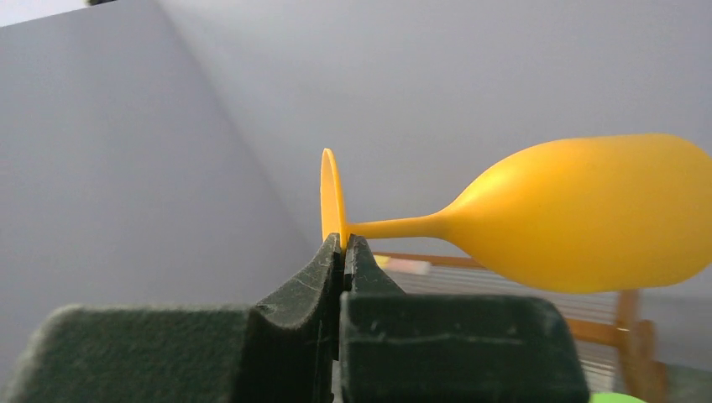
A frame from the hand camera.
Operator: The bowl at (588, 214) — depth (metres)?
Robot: 0.147 metres
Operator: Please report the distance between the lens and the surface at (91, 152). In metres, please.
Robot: 0.623 metres
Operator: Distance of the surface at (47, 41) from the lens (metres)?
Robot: 0.594 metres
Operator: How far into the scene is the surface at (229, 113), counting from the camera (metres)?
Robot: 0.820 metres
